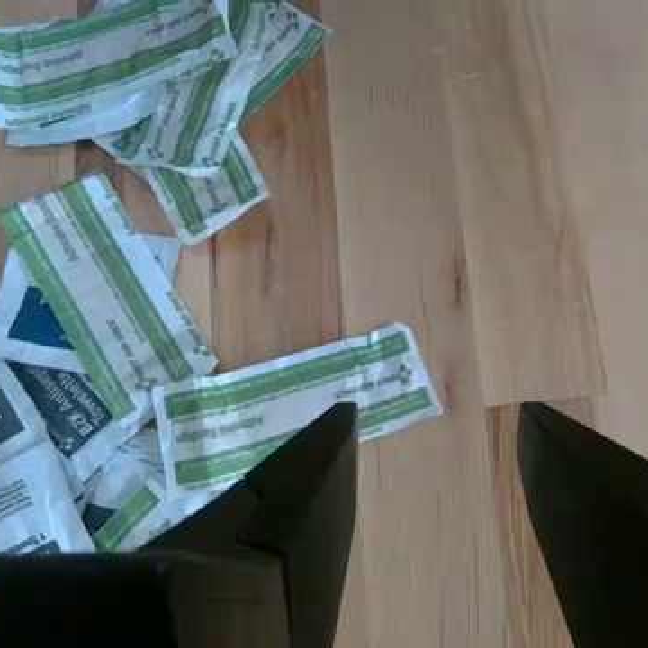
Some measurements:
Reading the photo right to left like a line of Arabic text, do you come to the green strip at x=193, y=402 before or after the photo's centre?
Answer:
After.
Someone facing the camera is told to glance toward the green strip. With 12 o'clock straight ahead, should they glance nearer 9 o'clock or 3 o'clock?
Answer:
3 o'clock.
